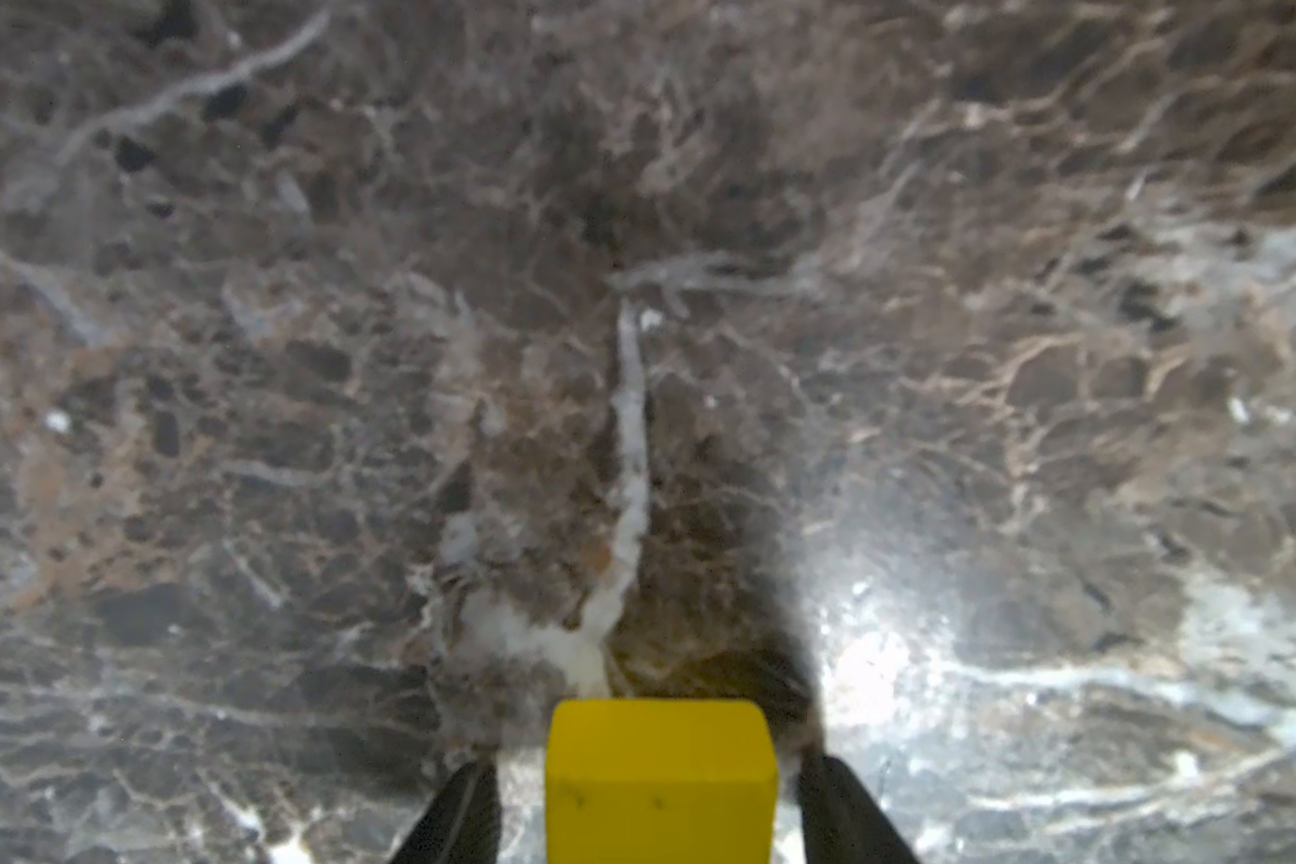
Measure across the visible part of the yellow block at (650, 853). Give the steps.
True size ≈ 2.7 cm
Opposite edges: (547, 853), (769, 853)
Size in the image = 769 − 547 = 222 px
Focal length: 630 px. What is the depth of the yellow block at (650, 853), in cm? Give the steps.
Distance = focal length × true size / size in the image = 630 × 2.7 / 222 = 7.7 cm
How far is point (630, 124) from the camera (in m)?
0.071
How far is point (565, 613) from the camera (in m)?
0.087
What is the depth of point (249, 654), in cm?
8.8
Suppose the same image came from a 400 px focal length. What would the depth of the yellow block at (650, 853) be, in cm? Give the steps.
Distance = focal length × true size / size in the image = 400 × 2.7 / 222 = 4.9 cm
